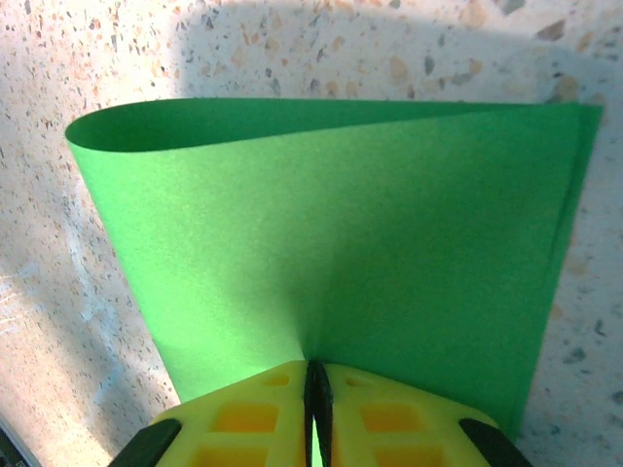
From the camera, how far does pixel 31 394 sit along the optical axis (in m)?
0.292

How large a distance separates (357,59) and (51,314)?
8.74 inches

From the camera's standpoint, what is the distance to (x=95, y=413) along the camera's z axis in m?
0.209

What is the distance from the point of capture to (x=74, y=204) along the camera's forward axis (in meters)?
0.151

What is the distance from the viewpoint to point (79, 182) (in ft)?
0.469

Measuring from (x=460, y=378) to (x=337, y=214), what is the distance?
0.038 meters

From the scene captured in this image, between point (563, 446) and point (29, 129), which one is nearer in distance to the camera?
point (563, 446)

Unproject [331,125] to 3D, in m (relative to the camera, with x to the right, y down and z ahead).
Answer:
(0.003, -0.021, 0.070)

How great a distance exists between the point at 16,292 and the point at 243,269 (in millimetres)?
233

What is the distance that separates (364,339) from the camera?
0.261ft

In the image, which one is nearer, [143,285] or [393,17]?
[393,17]

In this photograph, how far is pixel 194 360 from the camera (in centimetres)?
11.3

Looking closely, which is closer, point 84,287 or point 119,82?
point 119,82

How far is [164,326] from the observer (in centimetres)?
11.4

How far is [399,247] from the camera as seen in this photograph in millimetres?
68

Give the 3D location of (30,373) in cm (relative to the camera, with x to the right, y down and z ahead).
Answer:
(-20.6, 9.9, 27.5)

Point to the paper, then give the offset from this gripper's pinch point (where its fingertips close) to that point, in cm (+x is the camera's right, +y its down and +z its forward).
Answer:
(341, 244), offset (0.4, -3.3, -1.9)
